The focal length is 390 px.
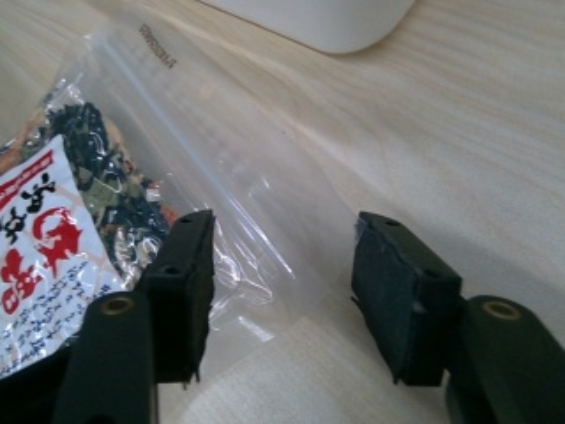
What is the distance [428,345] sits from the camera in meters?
0.075

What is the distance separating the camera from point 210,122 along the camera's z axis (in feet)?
0.550

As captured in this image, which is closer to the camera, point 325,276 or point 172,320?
point 172,320

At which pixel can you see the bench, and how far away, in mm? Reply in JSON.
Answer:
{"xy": [491, 133], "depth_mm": 130}

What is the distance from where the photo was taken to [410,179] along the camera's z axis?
0.438 ft

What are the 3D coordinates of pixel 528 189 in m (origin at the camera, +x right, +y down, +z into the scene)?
(0.073, -0.007, 0.122)

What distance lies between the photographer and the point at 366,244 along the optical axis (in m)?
0.095

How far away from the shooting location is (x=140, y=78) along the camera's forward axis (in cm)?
19.1

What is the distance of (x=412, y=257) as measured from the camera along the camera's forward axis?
7.8 centimetres

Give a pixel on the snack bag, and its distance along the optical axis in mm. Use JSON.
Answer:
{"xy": [92, 204], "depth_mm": 153}

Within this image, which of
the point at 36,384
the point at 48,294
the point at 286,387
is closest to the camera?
the point at 36,384

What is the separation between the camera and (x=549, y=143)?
124 mm

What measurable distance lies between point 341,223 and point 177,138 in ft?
0.279

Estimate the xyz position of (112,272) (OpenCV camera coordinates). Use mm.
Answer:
(-65, 23, 141)

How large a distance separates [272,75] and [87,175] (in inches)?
3.60

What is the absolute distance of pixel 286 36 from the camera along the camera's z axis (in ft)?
0.517

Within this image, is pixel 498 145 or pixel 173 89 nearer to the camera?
pixel 498 145

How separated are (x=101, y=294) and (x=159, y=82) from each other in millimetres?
106

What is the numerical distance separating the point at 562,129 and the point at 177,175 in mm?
137
